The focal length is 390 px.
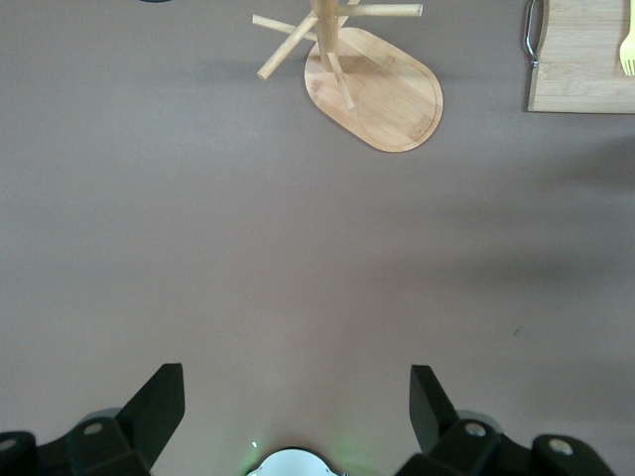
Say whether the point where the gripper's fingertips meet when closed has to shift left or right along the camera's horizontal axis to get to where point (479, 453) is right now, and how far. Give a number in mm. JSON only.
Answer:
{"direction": "right", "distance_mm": 50}

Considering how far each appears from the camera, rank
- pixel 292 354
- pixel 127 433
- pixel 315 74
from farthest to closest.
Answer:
pixel 292 354, pixel 315 74, pixel 127 433

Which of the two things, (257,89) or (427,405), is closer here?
(427,405)

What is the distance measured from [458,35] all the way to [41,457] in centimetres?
64.9

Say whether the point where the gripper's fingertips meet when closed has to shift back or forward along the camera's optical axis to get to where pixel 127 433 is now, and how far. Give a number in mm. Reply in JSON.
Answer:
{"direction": "back", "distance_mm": 51}

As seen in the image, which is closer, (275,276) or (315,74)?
(315,74)

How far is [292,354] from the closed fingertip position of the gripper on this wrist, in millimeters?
536

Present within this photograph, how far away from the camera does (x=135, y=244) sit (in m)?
0.65

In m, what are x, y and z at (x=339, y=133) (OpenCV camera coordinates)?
(0.030, -0.170, 0.598)

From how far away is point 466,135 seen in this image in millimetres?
591

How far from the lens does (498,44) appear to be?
0.56 m

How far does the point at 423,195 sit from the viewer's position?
24.14 inches

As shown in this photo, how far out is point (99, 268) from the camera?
660 mm

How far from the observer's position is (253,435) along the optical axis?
0.72m

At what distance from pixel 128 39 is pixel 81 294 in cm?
43.0

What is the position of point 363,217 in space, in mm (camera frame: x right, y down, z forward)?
(69, -40, 624)

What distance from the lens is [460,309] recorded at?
651 millimetres

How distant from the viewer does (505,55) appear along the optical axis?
0.56 metres

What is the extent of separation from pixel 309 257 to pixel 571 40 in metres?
0.50

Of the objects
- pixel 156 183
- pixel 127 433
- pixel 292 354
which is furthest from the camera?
pixel 292 354

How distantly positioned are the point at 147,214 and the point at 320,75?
0.36 m

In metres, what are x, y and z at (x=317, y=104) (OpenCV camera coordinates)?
(-0.004, -0.209, 0.581)

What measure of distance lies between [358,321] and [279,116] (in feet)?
1.19

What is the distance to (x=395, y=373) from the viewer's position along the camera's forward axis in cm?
68.0

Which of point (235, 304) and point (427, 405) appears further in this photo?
point (235, 304)

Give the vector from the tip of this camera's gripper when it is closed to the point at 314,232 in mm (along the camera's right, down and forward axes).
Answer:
(-1, -78, 468)

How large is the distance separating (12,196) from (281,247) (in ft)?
1.51
